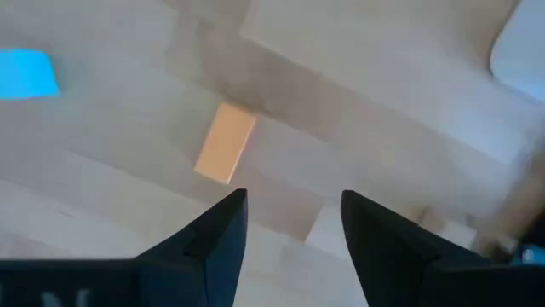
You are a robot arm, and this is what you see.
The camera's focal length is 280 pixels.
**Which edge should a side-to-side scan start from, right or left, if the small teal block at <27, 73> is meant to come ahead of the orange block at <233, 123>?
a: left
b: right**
a

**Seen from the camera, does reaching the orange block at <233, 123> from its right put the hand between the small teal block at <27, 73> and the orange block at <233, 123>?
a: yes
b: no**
b

